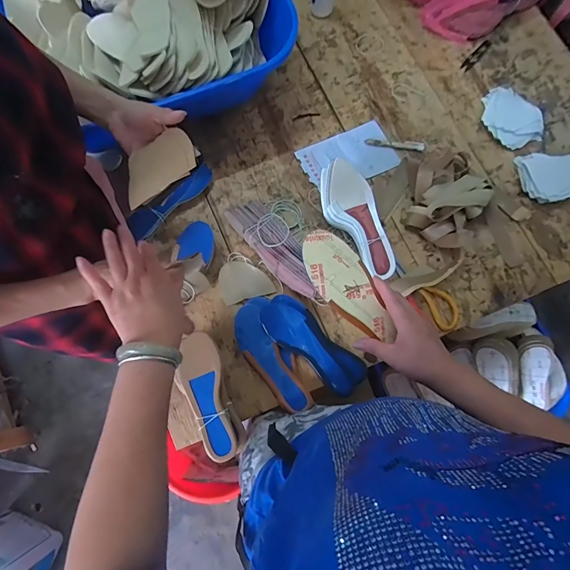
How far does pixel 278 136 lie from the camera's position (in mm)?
872

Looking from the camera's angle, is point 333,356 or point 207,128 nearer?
point 333,356

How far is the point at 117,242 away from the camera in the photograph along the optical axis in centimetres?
42.8

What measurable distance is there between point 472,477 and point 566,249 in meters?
0.796

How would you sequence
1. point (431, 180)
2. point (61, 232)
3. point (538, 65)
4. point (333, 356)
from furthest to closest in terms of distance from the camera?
point (538, 65) → point (431, 180) → point (333, 356) → point (61, 232)

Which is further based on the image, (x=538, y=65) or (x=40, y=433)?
(x=40, y=433)

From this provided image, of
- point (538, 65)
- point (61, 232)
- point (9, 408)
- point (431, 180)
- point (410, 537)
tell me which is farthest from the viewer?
point (9, 408)

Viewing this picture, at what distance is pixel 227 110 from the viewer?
86.1 cm

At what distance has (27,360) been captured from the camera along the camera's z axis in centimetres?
134.1

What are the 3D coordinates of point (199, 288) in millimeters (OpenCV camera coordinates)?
(-180, 8, 737)

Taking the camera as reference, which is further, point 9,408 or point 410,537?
point 9,408

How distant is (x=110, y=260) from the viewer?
411mm

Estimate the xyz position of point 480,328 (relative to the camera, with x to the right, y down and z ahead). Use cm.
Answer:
(60.7, 14.1, 116.6)

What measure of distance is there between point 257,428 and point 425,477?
1.514ft

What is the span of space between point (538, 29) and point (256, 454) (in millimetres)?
1189

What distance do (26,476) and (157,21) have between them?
5.060 ft

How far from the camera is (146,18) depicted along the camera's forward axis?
2.349ft

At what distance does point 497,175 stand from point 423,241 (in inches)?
10.03

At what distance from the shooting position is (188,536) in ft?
4.097

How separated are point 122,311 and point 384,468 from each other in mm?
303

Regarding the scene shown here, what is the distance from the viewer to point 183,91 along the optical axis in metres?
0.704

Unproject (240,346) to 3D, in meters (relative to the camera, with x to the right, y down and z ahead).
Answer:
(-0.093, 0.127, 0.719)

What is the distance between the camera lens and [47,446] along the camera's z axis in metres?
1.318
